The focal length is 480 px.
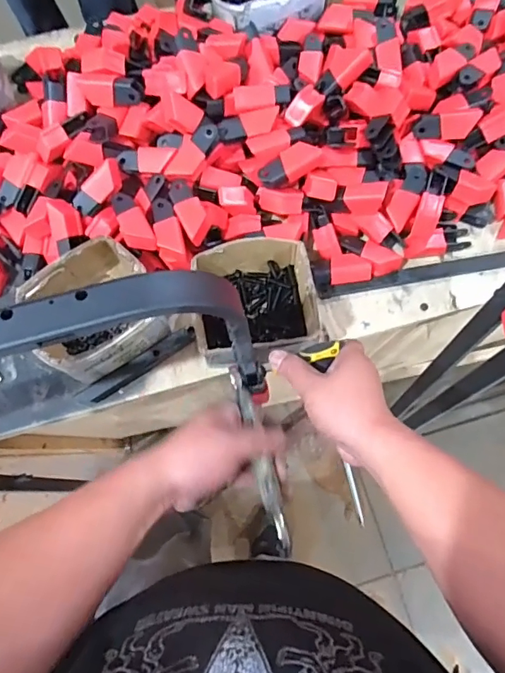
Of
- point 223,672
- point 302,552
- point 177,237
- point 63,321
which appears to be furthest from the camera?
point 302,552

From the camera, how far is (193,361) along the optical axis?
644 millimetres

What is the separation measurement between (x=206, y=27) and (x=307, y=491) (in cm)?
111.8

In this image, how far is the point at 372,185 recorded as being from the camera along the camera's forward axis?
2.078 ft

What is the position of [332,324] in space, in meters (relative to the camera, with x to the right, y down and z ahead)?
(0.110, -0.016, 0.655)

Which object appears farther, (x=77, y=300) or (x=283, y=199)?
(x=283, y=199)

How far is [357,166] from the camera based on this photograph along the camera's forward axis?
0.666 meters

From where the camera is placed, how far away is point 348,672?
269 millimetres

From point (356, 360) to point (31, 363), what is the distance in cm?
43.9

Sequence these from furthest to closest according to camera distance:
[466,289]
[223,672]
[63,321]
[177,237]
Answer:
[466,289] → [177,237] → [63,321] → [223,672]

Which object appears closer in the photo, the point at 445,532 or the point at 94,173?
the point at 445,532

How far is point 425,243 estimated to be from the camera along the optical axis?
65.3cm

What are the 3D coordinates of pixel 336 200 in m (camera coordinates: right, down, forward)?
(0.114, -0.185, 0.647)

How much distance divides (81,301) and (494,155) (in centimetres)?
63.5

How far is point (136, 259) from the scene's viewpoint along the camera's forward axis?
604 millimetres

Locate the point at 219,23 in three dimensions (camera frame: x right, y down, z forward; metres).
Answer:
(-0.049, -0.474, 0.720)

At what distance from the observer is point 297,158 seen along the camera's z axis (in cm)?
62.8

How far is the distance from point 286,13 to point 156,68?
240 mm

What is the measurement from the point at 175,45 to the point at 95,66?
0.113 metres

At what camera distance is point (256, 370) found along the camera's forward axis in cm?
49.1

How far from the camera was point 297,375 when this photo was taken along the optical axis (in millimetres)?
466

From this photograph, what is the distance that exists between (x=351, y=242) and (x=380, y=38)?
0.321 meters
